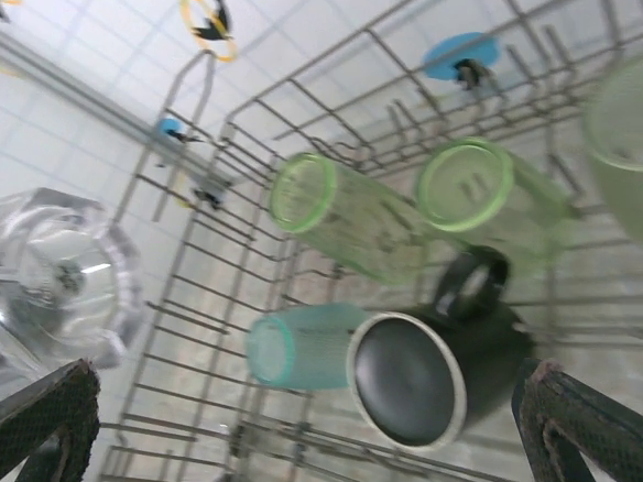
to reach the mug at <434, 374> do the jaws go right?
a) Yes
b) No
a)
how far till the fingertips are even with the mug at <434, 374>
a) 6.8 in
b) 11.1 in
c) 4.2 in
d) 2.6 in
c)
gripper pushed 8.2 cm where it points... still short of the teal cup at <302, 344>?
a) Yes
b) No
a)
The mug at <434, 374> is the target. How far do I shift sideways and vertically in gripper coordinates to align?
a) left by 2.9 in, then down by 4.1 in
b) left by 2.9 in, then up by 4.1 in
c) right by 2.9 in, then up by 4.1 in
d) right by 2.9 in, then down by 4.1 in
d)
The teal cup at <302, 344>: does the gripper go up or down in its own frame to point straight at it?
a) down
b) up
a)
